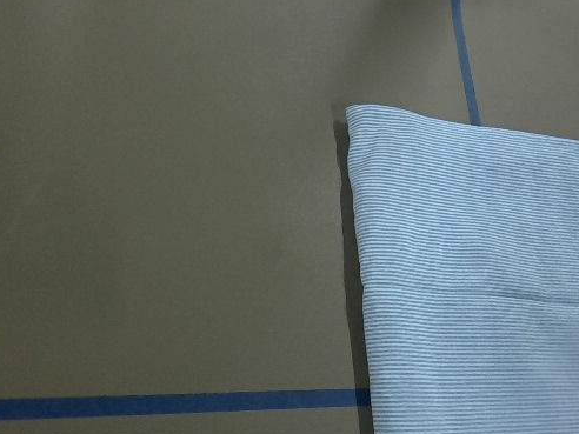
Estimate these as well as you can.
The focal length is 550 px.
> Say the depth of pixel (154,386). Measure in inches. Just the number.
11.8
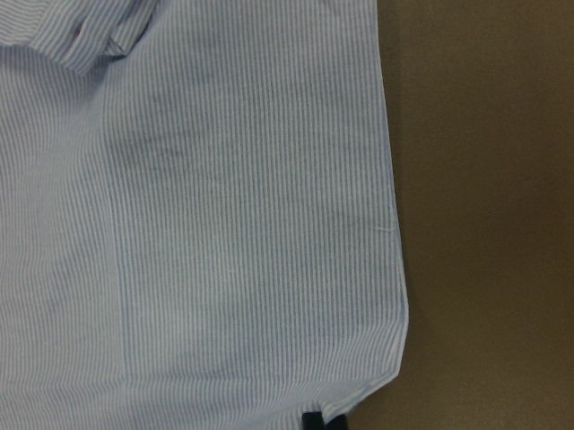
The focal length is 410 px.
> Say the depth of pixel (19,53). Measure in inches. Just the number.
9.1
